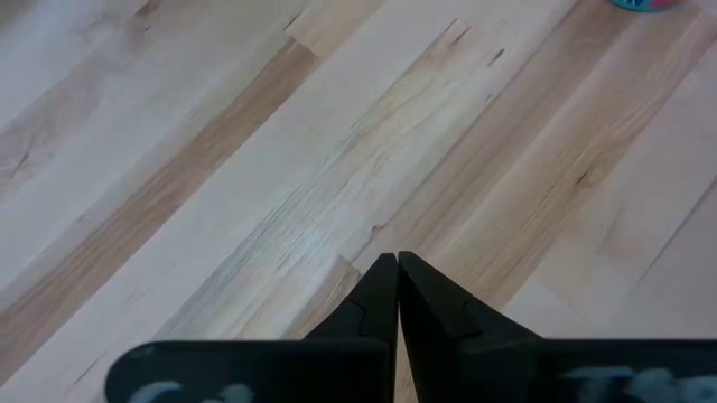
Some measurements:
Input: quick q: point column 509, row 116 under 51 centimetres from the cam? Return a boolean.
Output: true
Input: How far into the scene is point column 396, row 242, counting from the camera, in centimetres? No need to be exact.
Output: 20 centimetres
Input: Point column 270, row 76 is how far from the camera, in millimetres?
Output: 236 millimetres
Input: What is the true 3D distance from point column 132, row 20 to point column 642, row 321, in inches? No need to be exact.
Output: 15 inches
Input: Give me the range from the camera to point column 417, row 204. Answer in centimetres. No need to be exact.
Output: 21 centimetres
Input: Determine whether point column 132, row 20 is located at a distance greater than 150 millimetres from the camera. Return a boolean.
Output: true
